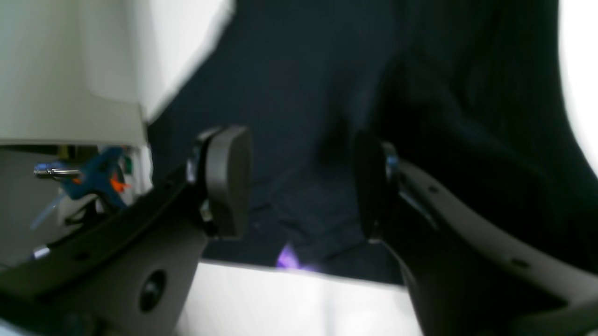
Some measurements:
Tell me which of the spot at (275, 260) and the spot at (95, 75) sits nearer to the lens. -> the spot at (275, 260)
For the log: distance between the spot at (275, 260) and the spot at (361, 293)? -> Roughly 111mm.
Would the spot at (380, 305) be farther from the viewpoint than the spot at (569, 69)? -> yes
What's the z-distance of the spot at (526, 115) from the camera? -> Depth: 141mm.
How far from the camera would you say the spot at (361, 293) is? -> Depth: 216mm.
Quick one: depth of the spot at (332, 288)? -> Roughly 238mm from the viewpoint.
